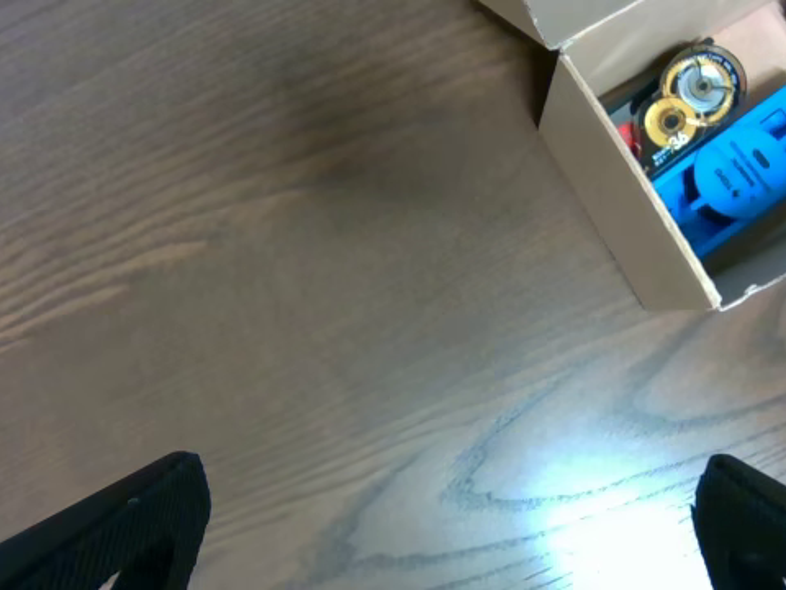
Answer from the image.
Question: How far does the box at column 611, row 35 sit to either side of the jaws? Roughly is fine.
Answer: Something like 8 centimeters to the right.

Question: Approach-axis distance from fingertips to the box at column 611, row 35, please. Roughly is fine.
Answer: Roughly 21 centimeters ahead of the tips.

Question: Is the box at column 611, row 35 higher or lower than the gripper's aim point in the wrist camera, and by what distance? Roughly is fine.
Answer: 7 centimeters up.

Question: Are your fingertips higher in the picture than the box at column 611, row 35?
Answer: No.

